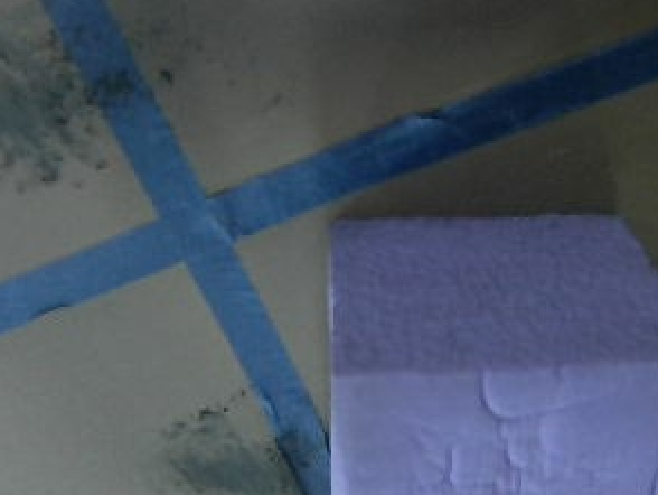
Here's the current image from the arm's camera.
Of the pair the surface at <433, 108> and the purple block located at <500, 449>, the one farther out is the surface at <433, 108>.
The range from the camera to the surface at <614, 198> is 20.2 cm.
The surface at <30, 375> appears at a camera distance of 22.0 cm.
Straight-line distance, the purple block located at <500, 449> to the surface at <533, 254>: 4.4 cm.
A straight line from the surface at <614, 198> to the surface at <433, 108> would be 4.1 cm long.
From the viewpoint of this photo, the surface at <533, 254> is 18.6 cm away.
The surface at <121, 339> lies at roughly 21.6 cm from the camera.
